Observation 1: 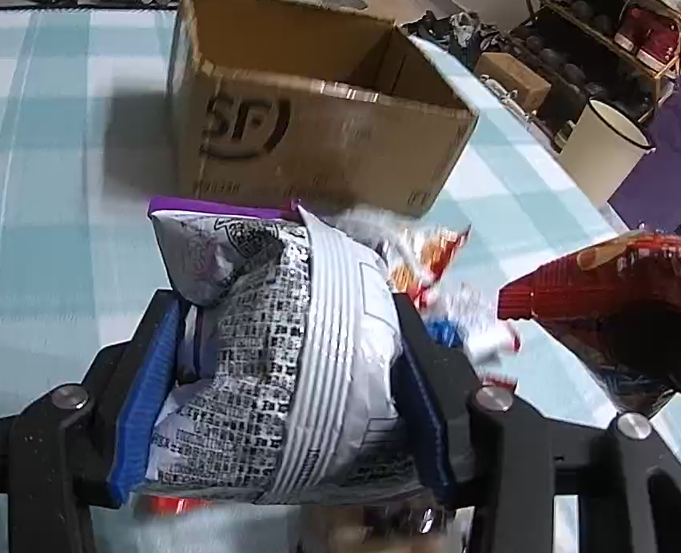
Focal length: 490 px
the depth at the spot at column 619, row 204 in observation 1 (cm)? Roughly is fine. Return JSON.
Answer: {"answer_cm": 142}
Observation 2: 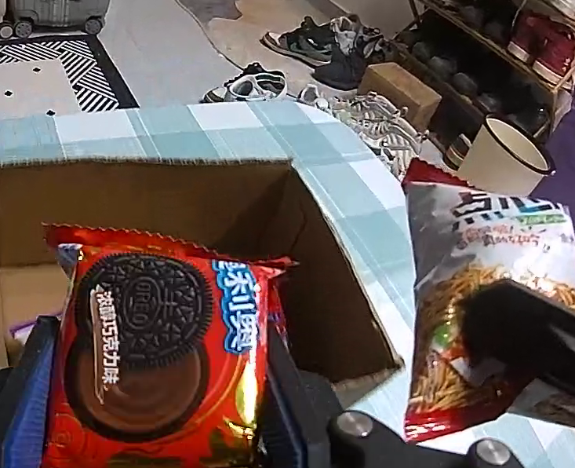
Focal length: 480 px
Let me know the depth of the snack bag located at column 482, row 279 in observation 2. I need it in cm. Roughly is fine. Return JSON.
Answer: {"answer_cm": 14}
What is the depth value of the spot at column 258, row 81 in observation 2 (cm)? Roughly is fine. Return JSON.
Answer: {"answer_cm": 127}
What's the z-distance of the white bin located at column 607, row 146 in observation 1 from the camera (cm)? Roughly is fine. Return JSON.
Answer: {"answer_cm": 120}
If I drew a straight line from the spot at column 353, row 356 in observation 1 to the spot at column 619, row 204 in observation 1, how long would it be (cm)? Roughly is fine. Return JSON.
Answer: {"answer_cm": 163}
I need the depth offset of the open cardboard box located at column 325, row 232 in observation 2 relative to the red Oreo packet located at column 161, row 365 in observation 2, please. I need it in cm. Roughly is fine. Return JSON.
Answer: {"answer_cm": 20}
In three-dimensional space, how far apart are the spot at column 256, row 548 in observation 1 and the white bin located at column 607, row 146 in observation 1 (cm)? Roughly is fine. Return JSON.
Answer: {"answer_cm": 135}
